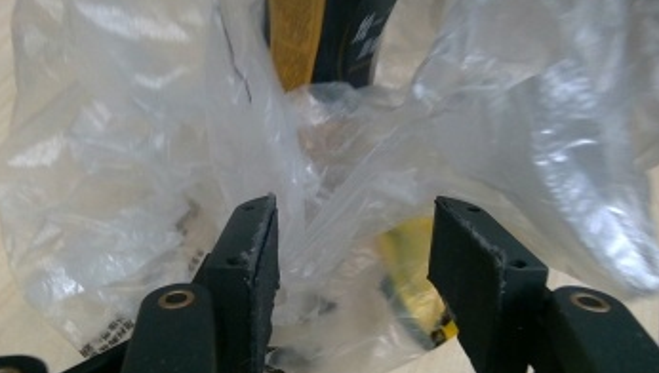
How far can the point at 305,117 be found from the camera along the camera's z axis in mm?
176

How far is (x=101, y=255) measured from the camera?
6.21 inches

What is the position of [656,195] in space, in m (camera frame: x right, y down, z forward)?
(0.187, 0.005, 0.239)

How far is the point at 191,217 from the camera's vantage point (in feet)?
0.591

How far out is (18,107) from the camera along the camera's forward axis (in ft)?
0.665

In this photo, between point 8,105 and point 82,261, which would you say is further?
point 8,105

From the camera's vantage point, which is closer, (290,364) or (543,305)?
(543,305)

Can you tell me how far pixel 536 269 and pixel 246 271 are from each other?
0.166 ft

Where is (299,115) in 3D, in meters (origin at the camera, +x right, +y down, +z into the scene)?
(-0.012, -0.030, 0.174)

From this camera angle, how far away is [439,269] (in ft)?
0.338

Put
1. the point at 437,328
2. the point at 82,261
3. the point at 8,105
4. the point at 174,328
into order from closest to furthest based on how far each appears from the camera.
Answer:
1. the point at 174,328
2. the point at 82,261
3. the point at 437,328
4. the point at 8,105

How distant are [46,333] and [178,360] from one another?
14.4cm

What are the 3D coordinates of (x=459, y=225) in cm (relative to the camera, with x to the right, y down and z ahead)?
(2.8, 0.8, 8.9)

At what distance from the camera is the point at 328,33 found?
15.5 centimetres

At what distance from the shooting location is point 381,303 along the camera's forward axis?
7.16 inches

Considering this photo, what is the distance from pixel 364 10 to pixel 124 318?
0.466 ft

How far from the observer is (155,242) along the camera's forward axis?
0.549ft

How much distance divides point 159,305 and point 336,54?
12.5 centimetres

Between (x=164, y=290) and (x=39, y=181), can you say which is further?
(x=39, y=181)

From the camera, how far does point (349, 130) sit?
18.0 cm

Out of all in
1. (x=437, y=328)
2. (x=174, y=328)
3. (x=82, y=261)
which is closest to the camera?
(x=174, y=328)

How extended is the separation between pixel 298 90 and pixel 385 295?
9.7 centimetres
